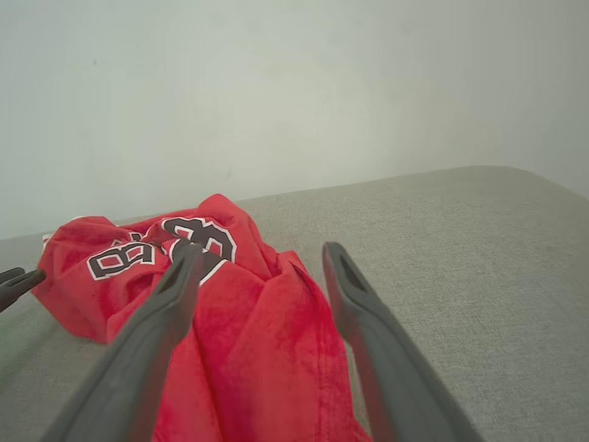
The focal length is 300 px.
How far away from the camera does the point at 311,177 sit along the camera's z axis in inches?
24.23

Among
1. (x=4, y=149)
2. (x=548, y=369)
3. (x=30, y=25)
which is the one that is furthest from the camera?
(x=4, y=149)

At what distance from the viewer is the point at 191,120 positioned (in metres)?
0.563

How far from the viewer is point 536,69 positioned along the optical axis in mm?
545

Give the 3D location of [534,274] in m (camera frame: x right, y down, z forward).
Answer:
(0.193, 0.043, 0.241)

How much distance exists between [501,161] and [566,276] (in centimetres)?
45.1

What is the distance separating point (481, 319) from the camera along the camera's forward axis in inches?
8.18

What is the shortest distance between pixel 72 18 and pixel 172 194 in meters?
0.340

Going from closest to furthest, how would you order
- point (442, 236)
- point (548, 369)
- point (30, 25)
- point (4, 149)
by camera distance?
point (548, 369), point (442, 236), point (30, 25), point (4, 149)

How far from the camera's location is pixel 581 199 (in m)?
0.350

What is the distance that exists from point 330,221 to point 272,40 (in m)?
0.357

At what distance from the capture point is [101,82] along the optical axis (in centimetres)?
53.0

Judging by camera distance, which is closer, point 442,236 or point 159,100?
point 442,236

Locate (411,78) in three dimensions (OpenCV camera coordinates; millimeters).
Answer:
(205, -250, 549)

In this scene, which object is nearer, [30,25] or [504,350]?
[504,350]

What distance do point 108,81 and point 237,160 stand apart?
0.882 ft

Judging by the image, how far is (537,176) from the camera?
43.3cm

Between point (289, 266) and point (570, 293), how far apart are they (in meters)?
0.209

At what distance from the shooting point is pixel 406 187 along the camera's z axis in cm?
41.9

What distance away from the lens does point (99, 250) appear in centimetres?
24.7

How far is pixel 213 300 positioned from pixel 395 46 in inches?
20.86

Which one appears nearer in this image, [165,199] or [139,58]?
[139,58]

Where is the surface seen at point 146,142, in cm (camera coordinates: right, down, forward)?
(-29.0, -15.4, 57.6)
